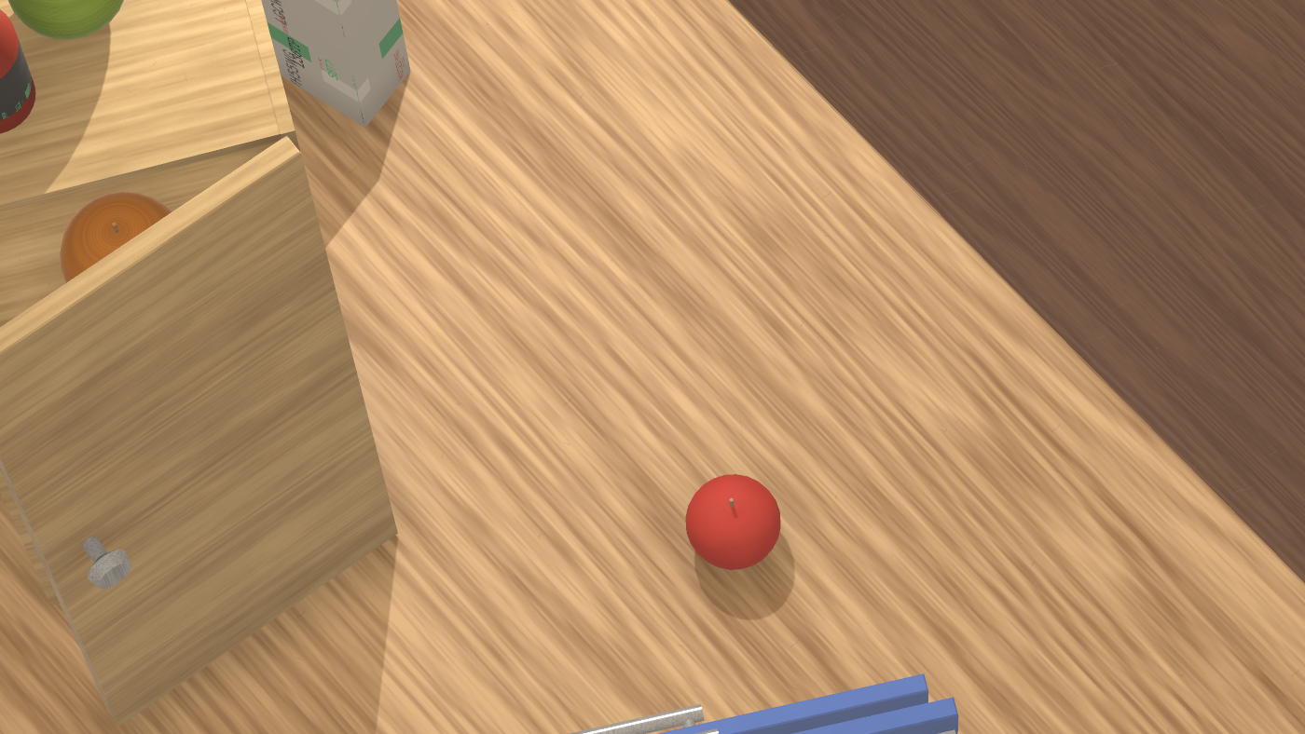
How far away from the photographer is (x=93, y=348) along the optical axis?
2742 mm

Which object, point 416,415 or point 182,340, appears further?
point 416,415

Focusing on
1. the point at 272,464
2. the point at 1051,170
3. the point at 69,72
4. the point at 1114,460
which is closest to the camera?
the point at 69,72

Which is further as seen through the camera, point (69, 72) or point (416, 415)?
point (416, 415)

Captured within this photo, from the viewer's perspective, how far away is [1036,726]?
3.173 m

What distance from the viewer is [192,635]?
3.157 m

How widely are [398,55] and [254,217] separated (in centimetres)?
62.4

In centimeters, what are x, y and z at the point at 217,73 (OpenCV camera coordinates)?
(-24.5, -16.6, 273.7)

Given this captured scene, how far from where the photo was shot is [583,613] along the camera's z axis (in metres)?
3.219

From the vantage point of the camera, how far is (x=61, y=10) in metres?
2.702

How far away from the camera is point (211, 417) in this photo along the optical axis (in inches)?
114.71

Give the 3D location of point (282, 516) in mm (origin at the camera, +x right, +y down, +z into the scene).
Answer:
(-236, 95, 3099)

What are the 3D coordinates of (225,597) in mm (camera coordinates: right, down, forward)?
(-277, 149, 3142)

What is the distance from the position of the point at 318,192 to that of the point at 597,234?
0.644 feet

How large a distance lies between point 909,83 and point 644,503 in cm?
98.6

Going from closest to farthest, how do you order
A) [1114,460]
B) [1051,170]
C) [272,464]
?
1. [272,464]
2. [1114,460]
3. [1051,170]

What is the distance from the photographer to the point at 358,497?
10.348ft

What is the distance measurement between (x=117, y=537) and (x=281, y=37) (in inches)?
19.47

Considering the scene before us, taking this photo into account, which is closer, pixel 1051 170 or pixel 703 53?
pixel 703 53

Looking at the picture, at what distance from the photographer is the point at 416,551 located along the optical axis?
324.2 cm

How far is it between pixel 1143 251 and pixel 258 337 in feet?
4.494

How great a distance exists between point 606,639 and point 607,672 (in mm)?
24

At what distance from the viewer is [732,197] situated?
3.336m
